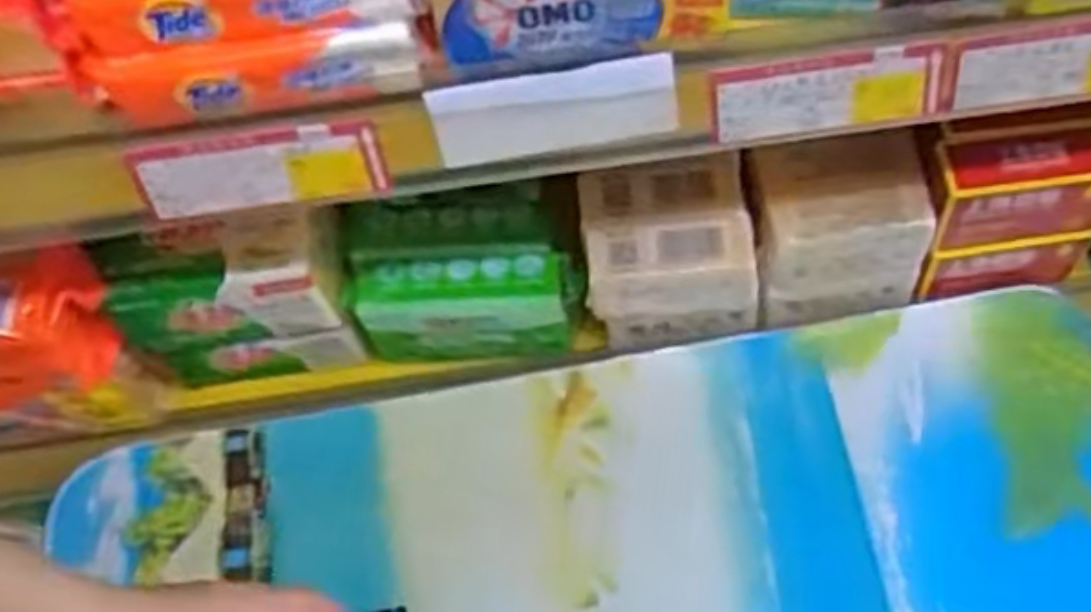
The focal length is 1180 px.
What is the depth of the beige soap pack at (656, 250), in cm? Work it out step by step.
Edge pixels: (656, 163), (681, 341)
Actual size ≈ 9.9 cm
Size in pixels = √((681 - 656)² + (341 - 163)²) = 180 px
Distance from the camera = focal length · actual size / size in pixels = 1180 · 9.9 / 180 = 64.9 cm
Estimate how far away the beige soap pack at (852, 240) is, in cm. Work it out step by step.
Edge pixels: (756, 238), (935, 215)
Actual size ≈ 10.0 cm
Size in pixels = √((935 - 756)² + (238 - 215)²) = 180 px
Distance from the camera = focal length · actual size / size in pixels = 1180 · 10.0 / 180 = 65.6 cm
